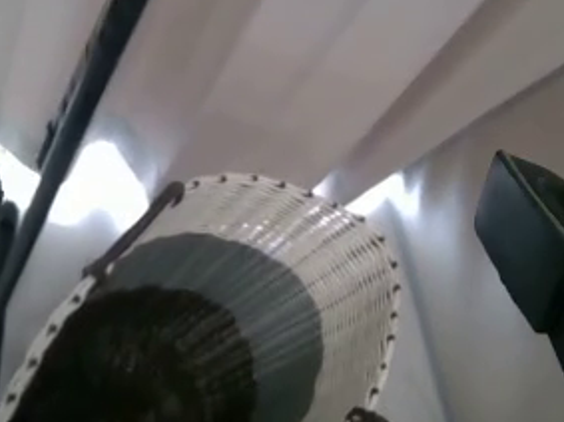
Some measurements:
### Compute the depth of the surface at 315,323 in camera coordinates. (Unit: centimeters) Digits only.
90.5

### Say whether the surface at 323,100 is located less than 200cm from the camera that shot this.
yes

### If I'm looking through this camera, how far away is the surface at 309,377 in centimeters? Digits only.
86.4

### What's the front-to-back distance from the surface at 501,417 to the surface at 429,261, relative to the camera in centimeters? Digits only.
19.6

